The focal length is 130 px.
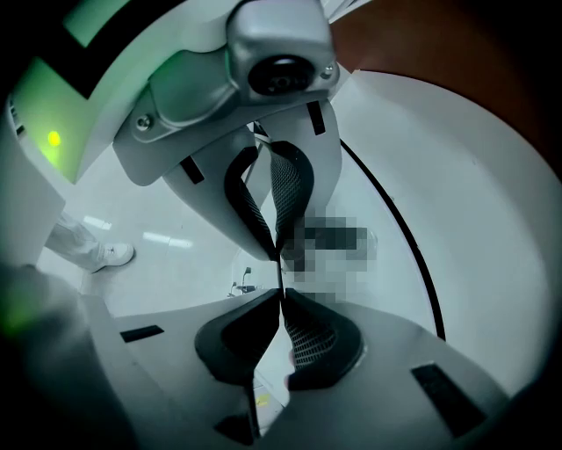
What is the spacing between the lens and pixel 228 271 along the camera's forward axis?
1.773 ft

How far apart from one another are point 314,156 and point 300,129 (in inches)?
0.75

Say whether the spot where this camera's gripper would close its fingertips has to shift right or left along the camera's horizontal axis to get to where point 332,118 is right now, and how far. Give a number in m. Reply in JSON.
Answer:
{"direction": "right", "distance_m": 0.037}

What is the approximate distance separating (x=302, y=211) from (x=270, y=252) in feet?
0.15

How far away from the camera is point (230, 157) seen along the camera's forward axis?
0.213 feet

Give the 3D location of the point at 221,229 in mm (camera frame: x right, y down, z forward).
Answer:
(-45, 4, 94)

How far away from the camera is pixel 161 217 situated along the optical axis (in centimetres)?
54.4

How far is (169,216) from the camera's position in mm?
565

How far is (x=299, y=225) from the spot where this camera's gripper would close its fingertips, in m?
0.06

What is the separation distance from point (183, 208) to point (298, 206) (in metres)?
0.76

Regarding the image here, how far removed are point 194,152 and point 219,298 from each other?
0.57m

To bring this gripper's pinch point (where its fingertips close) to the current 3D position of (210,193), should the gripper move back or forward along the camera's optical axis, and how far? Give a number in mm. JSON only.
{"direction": "back", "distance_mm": 33}

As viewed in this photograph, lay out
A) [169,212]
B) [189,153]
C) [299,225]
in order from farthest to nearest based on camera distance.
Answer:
[169,212] → [299,225] → [189,153]

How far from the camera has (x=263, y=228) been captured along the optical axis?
107 millimetres

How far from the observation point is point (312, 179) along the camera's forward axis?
0.293 ft

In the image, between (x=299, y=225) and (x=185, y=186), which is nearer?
(x=185, y=186)

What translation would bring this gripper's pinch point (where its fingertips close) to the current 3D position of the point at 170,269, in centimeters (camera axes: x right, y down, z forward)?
(-46.9, 13.8, 34.9)

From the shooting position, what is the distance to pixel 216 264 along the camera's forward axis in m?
0.54

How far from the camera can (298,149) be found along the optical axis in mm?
73

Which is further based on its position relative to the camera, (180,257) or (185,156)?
(180,257)

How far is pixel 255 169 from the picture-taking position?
0.50 meters

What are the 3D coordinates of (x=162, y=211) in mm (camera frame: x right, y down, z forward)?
(-634, -70, 560)

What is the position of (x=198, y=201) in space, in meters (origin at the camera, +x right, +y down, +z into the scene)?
(-0.052, -0.014, 0.074)

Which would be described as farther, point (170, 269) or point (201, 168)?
point (170, 269)

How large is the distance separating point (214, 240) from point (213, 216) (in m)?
0.60

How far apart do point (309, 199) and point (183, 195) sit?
3.32 inches

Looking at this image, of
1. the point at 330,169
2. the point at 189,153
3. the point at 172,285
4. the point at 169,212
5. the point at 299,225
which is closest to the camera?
the point at 189,153
